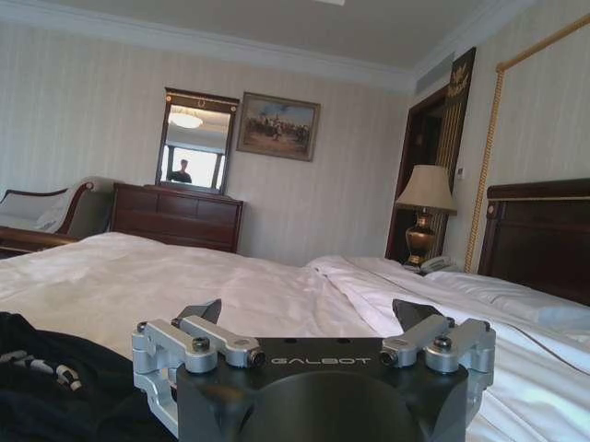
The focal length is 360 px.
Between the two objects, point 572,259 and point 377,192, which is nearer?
point 572,259

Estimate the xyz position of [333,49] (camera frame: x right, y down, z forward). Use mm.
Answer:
(420, -1719, 3538)

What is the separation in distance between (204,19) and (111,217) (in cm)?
201.0

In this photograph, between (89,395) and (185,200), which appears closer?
(89,395)

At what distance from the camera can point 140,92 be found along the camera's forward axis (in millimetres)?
3599

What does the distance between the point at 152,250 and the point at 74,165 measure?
2795mm

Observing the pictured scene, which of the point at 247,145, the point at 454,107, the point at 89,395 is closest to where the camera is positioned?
the point at 89,395

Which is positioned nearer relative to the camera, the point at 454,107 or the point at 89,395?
the point at 89,395

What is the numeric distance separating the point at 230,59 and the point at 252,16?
0.59 meters

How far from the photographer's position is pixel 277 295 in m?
1.05

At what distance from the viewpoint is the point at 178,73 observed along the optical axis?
11.865ft

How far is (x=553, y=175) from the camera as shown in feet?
5.69

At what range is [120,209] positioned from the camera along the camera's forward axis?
3184 mm

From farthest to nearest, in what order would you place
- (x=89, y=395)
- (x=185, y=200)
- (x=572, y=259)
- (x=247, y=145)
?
1. (x=247, y=145)
2. (x=185, y=200)
3. (x=572, y=259)
4. (x=89, y=395)

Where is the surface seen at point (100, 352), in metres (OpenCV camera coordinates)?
(-0.272, 0.185, 0.515)

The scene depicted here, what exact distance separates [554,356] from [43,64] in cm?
445.8

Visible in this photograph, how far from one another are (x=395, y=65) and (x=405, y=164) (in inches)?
40.04

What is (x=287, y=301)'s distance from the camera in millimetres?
1017

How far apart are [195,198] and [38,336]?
280.7 centimetres

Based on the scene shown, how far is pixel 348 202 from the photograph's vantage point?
382.8 centimetres

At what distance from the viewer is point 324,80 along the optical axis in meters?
3.73

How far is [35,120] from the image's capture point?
354.1 cm

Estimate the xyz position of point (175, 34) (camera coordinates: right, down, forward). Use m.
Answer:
(-1.150, -1.897, 3.591)
